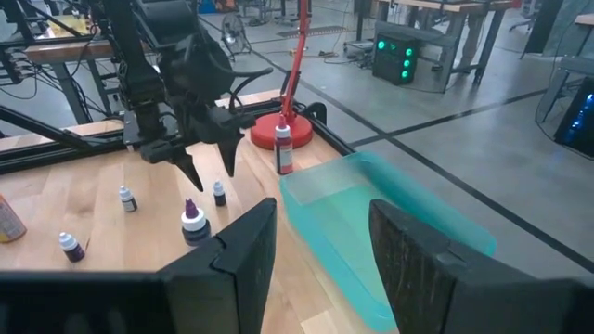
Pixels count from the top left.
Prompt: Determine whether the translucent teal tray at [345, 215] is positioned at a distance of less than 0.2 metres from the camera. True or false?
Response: False

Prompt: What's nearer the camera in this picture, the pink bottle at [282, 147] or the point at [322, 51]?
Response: the pink bottle at [282, 147]

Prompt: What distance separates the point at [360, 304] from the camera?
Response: I'd say 0.3 metres.

